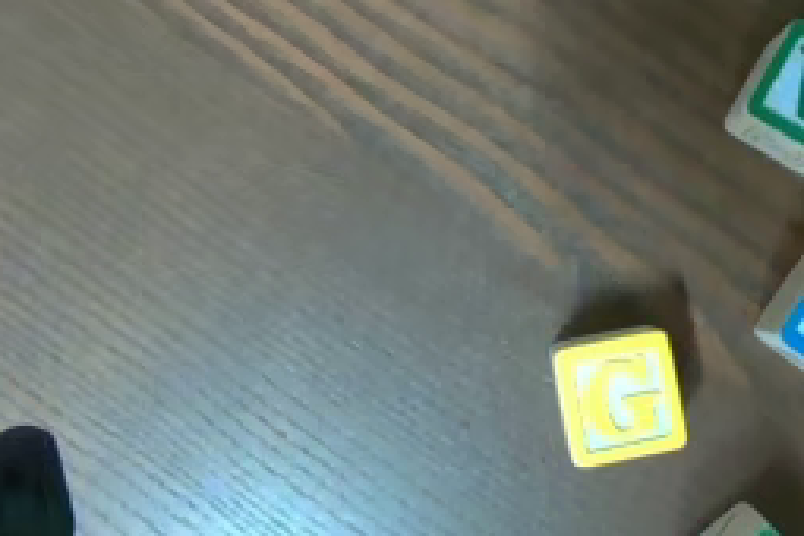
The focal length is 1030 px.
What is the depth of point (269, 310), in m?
0.29
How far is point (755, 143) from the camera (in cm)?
29.9
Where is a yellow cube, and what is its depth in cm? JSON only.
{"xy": [613, 367], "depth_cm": 26.3}
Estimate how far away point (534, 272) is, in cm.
29.5
